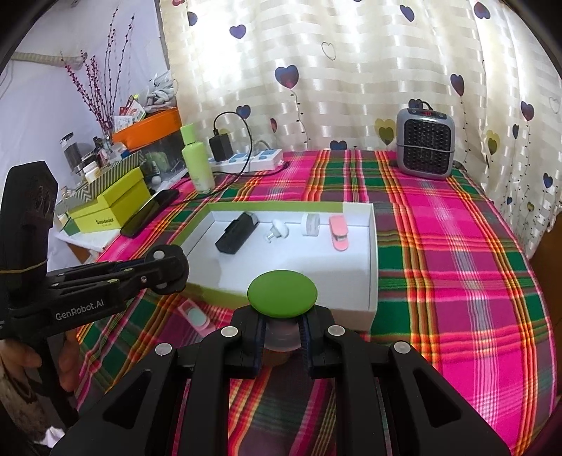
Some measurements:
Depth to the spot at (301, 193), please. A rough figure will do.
36 centimeters

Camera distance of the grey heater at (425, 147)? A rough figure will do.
30 centimeters

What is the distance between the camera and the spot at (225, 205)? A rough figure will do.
31 centimeters

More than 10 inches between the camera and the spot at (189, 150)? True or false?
True

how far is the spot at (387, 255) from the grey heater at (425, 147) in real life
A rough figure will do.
24 centimeters

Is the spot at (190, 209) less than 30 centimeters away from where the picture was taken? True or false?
False

